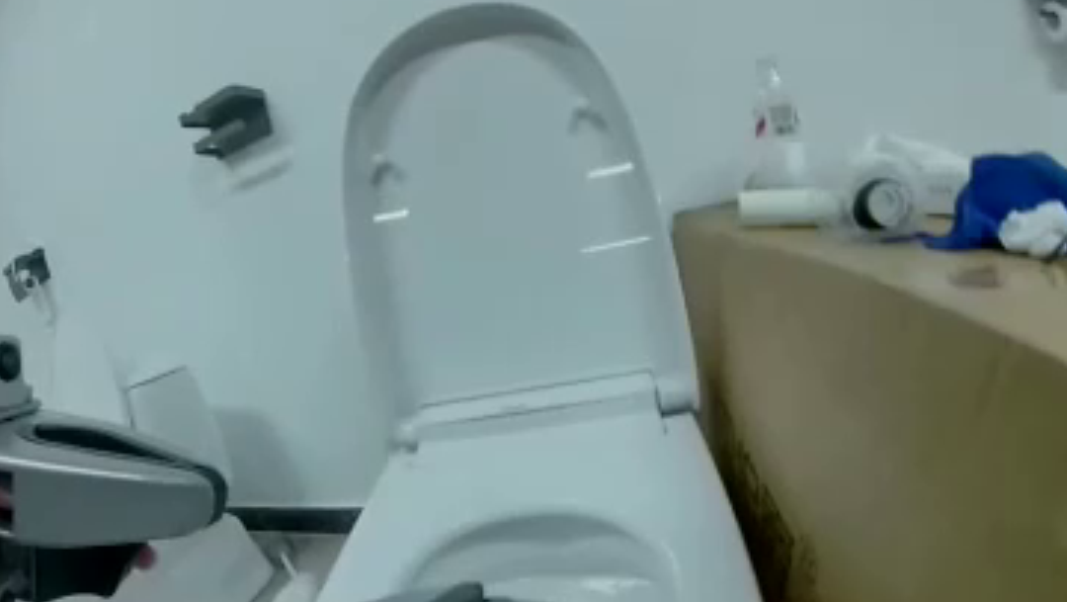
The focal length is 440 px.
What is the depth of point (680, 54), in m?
0.59
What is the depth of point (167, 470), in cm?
14.6
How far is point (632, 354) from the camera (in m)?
0.52
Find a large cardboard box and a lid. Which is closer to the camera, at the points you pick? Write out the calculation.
Large cardboard box: at (881, 428), depth ≈ 16.6 cm
Lid: at (505, 229), depth ≈ 52.8 cm
Comparison: 16.6 < 52.8
Closer to the camera: large cardboard box
